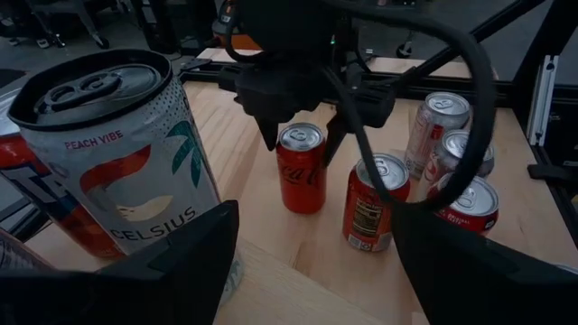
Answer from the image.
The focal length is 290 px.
Compared with the spot now at the image centre, does the white can located at column 101, row 114 slip out of the picture later or earlier when the camera turns left?
Later
If the robot grabbed the white can located at column 101, row 114 when it meant to grab the red can located at column 302, row 140, did it err to the right or left?
Left
